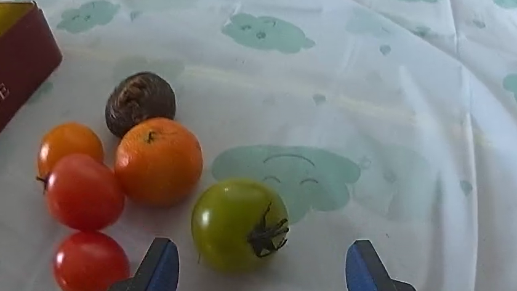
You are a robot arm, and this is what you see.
The orange seen at (157, 157) is approximately 3.9 centimetres in width.
The green tomato seen at (239, 224) is approximately 3.5 centimetres in width.
For the orange seen at (157, 157) versus the green tomato seen at (239, 224), the deeper object is the orange.
